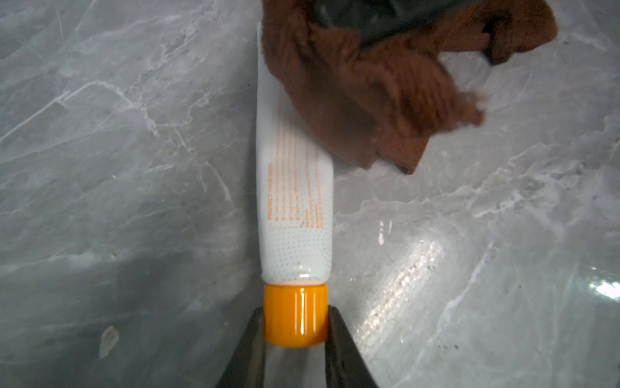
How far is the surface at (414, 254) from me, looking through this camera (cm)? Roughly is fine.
It's roughly 12 cm from the lens.

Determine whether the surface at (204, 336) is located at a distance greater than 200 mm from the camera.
Nope.

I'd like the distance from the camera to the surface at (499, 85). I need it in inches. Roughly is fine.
The camera is 6 in from the surface at (499, 85).

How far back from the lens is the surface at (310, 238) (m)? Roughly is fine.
Close to 0.10 m.

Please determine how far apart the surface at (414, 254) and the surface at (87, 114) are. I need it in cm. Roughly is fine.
Straight line: 21 cm.

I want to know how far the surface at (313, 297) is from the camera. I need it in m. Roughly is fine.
That's 0.09 m.

